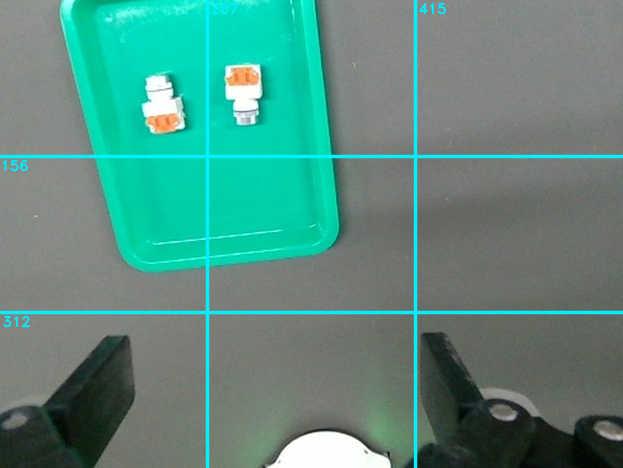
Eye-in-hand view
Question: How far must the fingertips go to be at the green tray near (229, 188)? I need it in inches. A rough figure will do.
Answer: 17 inches.

